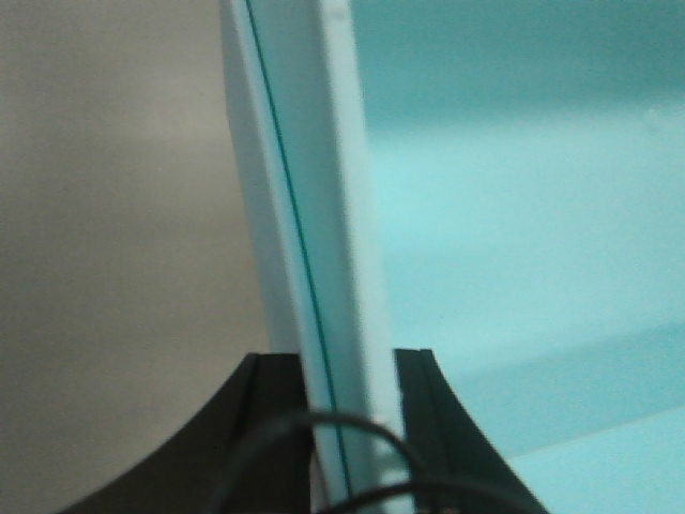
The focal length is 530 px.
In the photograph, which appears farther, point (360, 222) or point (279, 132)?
point (279, 132)

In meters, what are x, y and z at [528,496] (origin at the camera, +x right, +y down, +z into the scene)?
(0.025, 0.033, 0.068)

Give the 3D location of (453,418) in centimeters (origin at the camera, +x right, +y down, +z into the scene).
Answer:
(1.9, 2.9, 8.3)

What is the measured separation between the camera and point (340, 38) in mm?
73

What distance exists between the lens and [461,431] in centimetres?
8.1

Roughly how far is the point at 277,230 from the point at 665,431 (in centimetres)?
20.2

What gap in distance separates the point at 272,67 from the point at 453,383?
0.16m

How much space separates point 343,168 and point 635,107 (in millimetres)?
205

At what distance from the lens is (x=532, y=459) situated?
211mm

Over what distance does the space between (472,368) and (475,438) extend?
135 mm

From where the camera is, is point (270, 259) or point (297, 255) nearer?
point (297, 255)

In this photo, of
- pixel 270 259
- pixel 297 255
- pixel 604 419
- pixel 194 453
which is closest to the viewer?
pixel 194 453

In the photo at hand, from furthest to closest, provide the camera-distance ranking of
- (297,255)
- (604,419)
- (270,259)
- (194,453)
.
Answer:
(604,419) > (270,259) > (297,255) > (194,453)

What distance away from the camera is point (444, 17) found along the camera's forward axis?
0.20m

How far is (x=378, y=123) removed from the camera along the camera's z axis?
20.7cm

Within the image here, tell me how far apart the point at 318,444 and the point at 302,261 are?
0.03 m

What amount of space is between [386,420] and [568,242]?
16.3 centimetres

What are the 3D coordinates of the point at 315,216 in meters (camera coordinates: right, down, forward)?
(-0.003, -0.003, 0.094)

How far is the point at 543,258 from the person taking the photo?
208mm

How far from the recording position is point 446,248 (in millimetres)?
196

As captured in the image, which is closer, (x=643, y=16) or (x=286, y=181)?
(x=286, y=181)

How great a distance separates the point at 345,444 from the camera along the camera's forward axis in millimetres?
84

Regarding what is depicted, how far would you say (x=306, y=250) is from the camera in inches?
3.99
